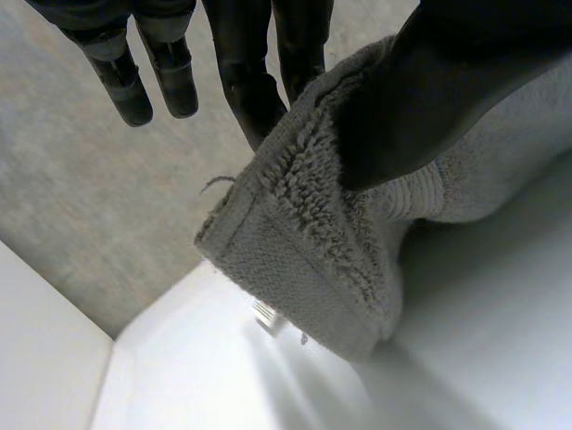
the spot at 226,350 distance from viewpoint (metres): 0.379
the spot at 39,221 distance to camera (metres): 0.605
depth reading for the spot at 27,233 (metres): 0.602
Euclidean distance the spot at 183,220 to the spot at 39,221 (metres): 0.230
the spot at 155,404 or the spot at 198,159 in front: spot at 155,404
